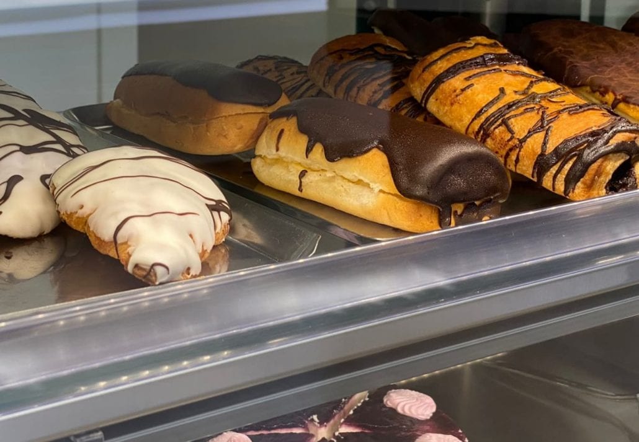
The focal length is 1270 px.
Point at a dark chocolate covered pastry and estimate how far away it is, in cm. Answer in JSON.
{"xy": [194, 105], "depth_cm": 79.7}
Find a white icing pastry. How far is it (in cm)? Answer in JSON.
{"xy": [144, 207], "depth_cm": 66.9}
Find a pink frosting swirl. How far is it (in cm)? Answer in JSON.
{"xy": [411, 403], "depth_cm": 76.8}
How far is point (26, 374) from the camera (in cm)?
57.0
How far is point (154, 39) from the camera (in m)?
0.71
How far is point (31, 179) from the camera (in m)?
0.72
